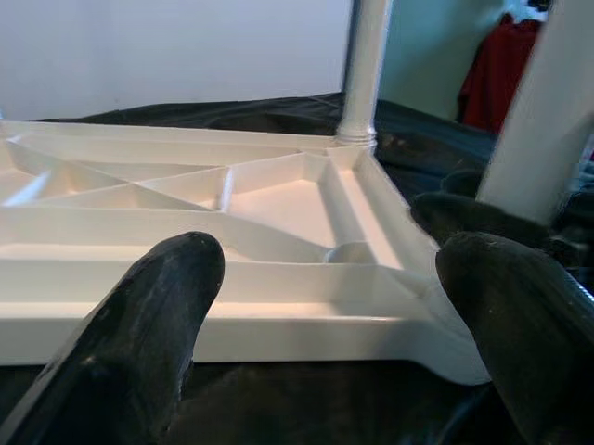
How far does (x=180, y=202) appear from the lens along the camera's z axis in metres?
0.298

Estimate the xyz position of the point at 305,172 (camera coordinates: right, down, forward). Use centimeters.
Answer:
(0.4, -5.6, 42.5)

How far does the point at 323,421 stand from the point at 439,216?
4.65 inches

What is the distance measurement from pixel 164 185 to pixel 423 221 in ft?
0.728

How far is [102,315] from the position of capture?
61 mm

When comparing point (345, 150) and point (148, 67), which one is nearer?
point (345, 150)

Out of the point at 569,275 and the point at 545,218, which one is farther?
the point at 545,218

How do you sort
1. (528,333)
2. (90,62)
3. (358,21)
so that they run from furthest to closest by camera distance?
(90,62), (358,21), (528,333)

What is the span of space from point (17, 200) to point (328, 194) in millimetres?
261

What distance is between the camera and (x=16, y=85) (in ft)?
1.690

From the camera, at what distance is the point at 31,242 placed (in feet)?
0.832

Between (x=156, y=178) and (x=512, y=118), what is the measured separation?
0.940 ft

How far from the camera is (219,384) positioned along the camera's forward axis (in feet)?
0.656

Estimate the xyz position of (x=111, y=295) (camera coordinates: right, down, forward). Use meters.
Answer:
(-0.034, 0.013, 0.066)

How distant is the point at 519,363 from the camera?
71 mm

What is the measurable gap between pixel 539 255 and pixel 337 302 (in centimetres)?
17.5

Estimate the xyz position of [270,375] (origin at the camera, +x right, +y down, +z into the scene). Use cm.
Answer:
(-1.8, 8.5, 20.8)

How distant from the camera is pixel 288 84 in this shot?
2.674 feet

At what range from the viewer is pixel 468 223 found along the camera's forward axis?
0.603 feet

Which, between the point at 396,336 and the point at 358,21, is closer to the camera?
the point at 396,336

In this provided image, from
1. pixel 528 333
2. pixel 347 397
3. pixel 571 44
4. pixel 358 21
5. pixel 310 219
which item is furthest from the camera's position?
pixel 358 21

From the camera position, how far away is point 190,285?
8.2cm

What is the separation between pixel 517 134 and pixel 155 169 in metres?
0.296
